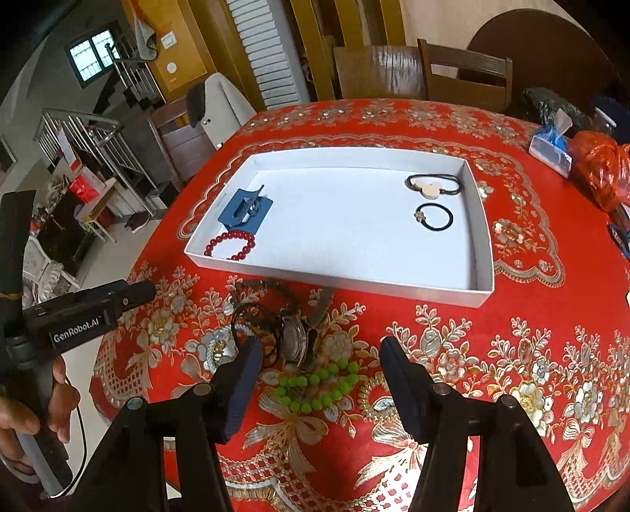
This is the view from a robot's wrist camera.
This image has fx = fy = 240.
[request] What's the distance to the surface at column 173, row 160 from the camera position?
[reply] around 87.0 centimetres
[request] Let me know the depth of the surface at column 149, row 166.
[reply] around 166.4 centimetres
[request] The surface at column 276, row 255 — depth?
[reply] around 27.1 centimetres
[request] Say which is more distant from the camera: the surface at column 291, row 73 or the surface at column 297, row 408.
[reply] the surface at column 291, row 73
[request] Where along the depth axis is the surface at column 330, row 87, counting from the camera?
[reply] around 84.3 centimetres
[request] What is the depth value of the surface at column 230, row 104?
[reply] around 69.3 centimetres
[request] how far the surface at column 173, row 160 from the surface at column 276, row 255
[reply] around 100.1 centimetres
